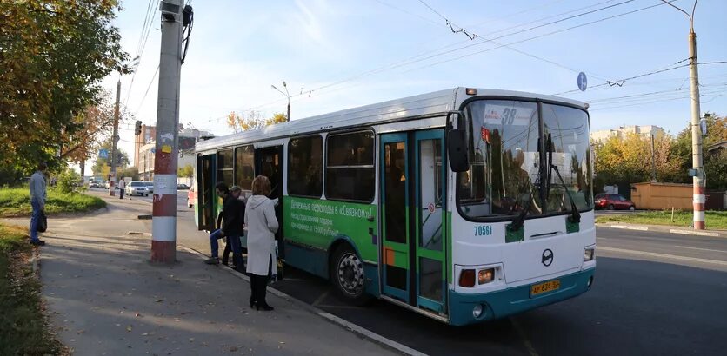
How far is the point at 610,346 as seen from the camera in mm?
5320

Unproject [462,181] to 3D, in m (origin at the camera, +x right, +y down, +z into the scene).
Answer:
(1.02, 0.03, 4.96)

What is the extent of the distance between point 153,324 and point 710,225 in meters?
25.5

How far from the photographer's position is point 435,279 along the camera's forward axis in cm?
526

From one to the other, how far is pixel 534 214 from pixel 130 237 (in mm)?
11100

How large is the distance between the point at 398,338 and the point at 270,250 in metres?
1.98

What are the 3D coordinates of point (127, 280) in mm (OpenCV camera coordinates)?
(-3655, 1595, 7453)

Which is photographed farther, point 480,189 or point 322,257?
point 322,257

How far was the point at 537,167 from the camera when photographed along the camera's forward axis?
5398mm

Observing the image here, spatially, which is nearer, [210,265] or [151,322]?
[151,322]

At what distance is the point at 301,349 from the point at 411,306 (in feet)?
4.67

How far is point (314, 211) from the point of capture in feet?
24.3

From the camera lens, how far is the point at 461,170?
4.69 m

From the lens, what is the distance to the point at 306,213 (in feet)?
25.0

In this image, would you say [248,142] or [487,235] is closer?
[487,235]

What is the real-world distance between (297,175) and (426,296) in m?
3.38

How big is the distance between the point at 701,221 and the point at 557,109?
19428 mm

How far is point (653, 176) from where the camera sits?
1847 inches

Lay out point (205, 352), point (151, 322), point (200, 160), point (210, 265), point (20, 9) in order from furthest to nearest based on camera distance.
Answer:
point (200, 160), point (210, 265), point (20, 9), point (151, 322), point (205, 352)

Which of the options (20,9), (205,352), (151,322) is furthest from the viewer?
(20,9)

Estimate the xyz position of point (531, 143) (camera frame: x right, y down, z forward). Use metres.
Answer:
(1.89, -0.38, 5.39)

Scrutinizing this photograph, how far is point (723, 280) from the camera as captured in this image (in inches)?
340

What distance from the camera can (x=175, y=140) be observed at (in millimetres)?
9055
